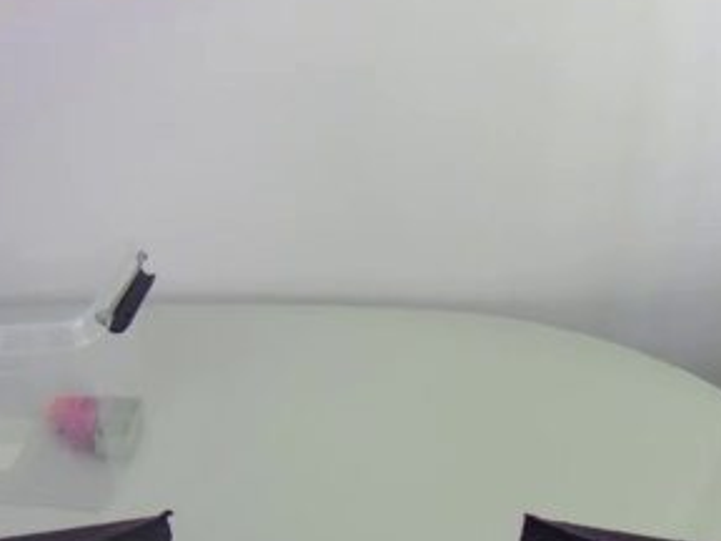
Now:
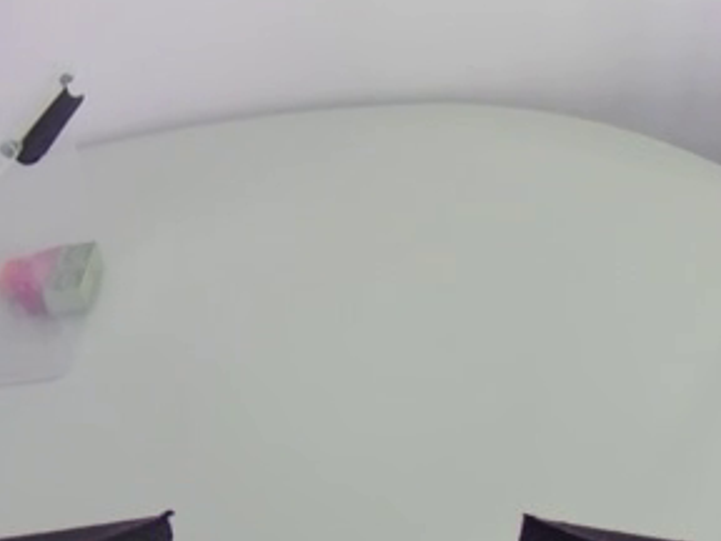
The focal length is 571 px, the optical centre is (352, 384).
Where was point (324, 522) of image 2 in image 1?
out of view
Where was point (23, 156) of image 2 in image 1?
[113, 326]
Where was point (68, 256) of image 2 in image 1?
[116, 407]
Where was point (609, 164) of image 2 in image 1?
[583, 374]
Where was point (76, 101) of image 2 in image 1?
[150, 279]
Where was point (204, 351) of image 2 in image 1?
[230, 509]
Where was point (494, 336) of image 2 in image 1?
[469, 521]
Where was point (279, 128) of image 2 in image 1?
[302, 320]
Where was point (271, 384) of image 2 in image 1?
out of view
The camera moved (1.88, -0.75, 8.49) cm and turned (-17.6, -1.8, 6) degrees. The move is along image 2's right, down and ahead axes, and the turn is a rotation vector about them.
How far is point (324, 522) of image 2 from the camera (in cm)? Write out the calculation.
Same point in image 1: out of view, so can't triangulate
Depth by eye ≈ 28.7 cm
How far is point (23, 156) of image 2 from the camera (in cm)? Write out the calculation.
Same point in image 1: (113, 326)
Lens distortion: too large to triangulate
Depth by eye ≈ 25.6 cm
